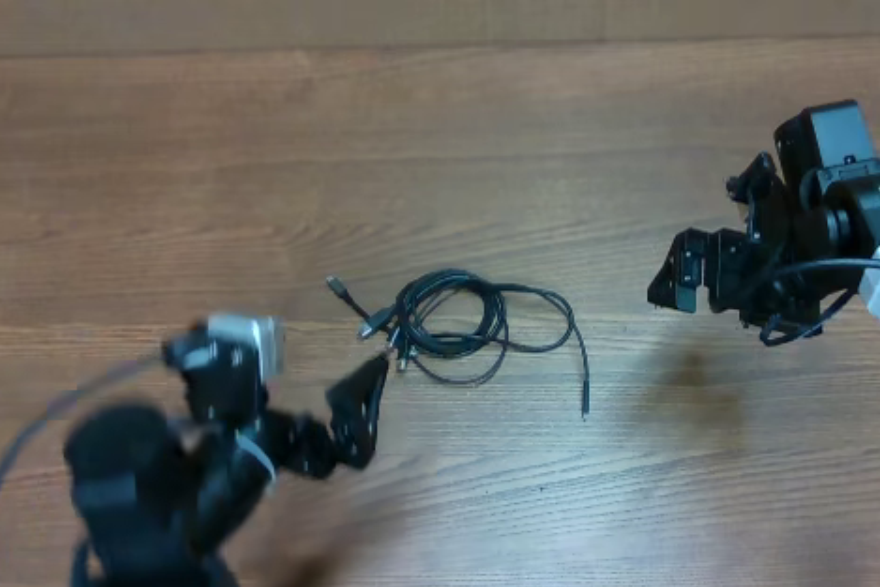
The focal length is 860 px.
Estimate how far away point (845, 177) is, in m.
0.588
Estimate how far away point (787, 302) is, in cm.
66.6
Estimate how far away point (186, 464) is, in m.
0.504
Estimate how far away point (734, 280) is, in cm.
68.1
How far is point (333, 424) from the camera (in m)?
0.584
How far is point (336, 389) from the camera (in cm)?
58.2
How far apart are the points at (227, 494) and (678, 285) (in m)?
0.372
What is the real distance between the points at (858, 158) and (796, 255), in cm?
8.0
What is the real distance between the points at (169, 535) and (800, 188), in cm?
47.6
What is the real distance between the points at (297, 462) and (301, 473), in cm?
1.3
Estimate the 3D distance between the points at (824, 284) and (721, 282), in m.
0.082
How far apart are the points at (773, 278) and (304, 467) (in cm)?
37.4
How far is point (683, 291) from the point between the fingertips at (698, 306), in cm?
9.8
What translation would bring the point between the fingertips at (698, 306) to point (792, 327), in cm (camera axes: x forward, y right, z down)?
-7.4, 6.3, 2.0
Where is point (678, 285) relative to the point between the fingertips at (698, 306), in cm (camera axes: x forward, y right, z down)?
-9.4, -3.5, -1.3
